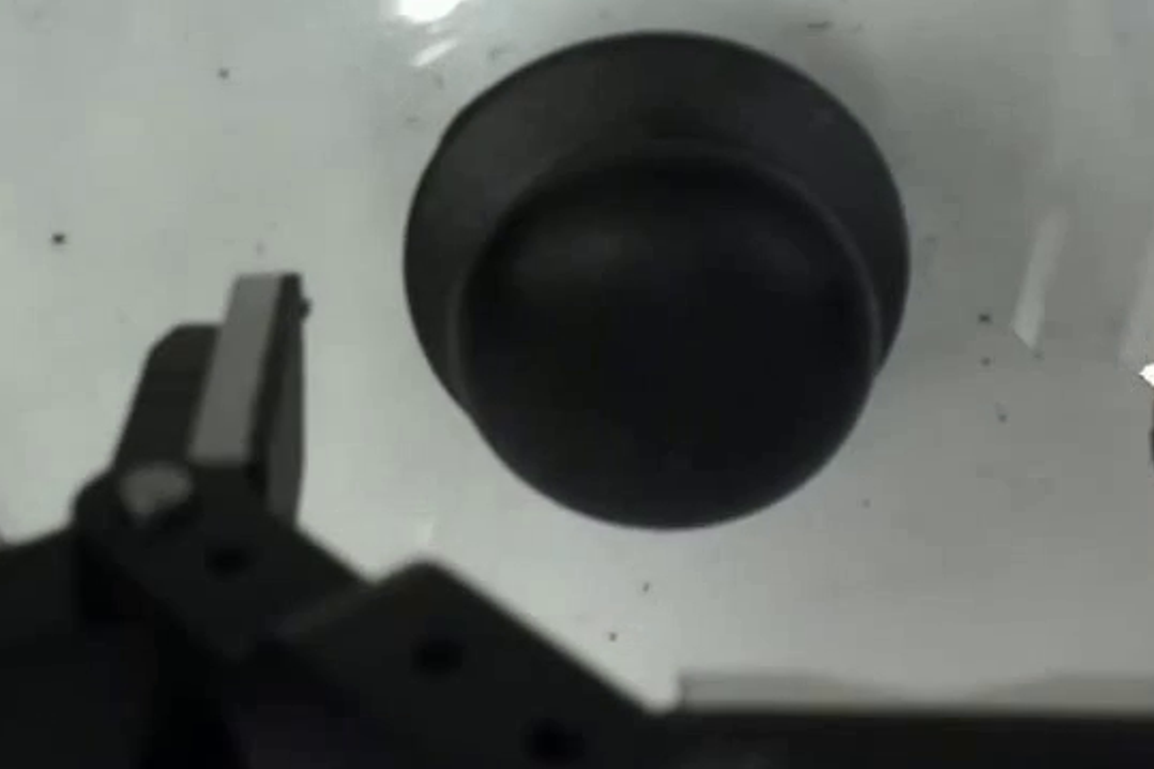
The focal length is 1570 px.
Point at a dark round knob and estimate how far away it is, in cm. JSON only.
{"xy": [651, 213], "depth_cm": 18.1}
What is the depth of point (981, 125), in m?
0.217
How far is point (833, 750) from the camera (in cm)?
9.2
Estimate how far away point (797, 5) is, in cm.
21.4
